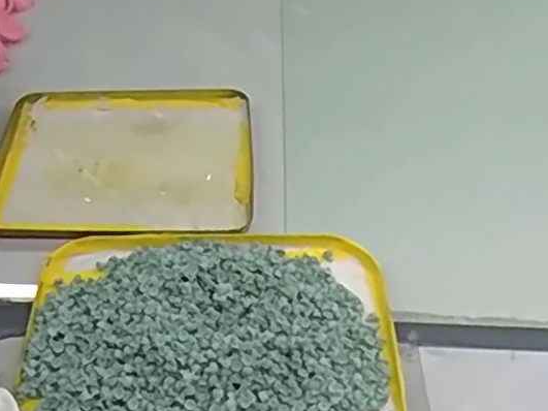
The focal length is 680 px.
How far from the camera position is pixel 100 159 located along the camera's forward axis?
65.8 cm

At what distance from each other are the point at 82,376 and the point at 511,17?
705mm

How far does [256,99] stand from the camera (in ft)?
2.357

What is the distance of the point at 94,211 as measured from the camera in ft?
1.979

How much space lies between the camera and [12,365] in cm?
49.2

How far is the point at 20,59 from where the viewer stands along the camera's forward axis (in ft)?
2.591

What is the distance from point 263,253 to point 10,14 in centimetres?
53.7

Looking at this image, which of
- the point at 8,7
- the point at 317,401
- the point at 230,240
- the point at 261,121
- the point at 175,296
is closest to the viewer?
the point at 317,401

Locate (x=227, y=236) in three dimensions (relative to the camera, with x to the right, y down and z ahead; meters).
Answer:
(-0.041, 0.028, 0.589)

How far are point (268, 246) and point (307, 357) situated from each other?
11.7cm

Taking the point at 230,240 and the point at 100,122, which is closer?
the point at 230,240

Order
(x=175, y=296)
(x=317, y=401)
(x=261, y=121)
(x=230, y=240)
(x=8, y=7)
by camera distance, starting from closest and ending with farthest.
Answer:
(x=317, y=401) → (x=175, y=296) → (x=230, y=240) → (x=261, y=121) → (x=8, y=7)

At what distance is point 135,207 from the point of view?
0.610 meters

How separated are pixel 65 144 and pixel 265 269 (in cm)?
26.6

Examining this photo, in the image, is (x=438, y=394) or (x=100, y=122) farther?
(x=100, y=122)

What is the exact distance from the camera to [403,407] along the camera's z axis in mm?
488

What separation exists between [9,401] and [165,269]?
0.156 m

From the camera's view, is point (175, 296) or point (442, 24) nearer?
point (175, 296)

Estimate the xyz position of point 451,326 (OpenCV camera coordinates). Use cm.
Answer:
(13.7, 9.5, 55.2)

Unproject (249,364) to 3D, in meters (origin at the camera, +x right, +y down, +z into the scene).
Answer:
(-0.018, 0.112, 0.479)

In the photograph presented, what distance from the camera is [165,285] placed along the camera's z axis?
1.739 ft

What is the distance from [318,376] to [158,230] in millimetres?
191

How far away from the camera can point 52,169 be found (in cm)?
64.1
